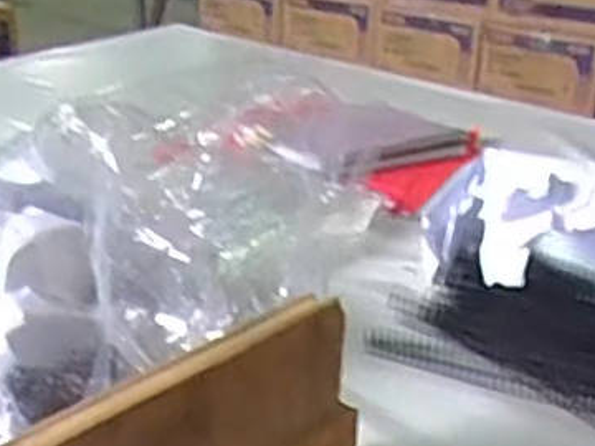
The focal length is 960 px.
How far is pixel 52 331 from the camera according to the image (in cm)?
56.4

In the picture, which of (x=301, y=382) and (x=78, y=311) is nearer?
(x=301, y=382)

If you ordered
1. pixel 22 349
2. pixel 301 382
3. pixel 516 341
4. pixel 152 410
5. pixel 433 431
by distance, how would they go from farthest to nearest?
pixel 516 341 → pixel 433 431 → pixel 22 349 → pixel 301 382 → pixel 152 410

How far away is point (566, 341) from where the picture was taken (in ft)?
2.29

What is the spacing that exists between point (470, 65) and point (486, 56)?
0.05 m

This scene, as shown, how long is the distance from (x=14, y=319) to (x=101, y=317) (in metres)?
0.05

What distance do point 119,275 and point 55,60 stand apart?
0.93m

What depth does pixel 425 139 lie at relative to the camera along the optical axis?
108.0cm

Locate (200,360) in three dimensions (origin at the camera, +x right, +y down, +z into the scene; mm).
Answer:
(-47, 67, 462)

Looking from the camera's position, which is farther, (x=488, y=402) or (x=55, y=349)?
(x=488, y=402)

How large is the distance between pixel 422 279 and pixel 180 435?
0.38m

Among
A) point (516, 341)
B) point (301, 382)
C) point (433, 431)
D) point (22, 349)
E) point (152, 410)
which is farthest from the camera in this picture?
point (516, 341)

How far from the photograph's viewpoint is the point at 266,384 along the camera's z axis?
485 mm

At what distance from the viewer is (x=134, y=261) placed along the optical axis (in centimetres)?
55.5

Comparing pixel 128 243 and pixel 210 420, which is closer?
pixel 210 420

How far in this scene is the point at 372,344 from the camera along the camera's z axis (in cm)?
71.9

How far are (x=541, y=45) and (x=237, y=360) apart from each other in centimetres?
170.3

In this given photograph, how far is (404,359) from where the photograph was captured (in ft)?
2.31

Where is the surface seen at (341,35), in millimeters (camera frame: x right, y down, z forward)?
(97, -424, 2267)

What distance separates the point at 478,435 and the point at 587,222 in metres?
0.20

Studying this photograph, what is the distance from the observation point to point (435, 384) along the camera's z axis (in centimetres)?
67.7

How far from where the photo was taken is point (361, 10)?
7.309 ft

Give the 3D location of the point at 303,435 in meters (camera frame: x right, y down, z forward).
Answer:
(0.003, 0.115, 0.514)
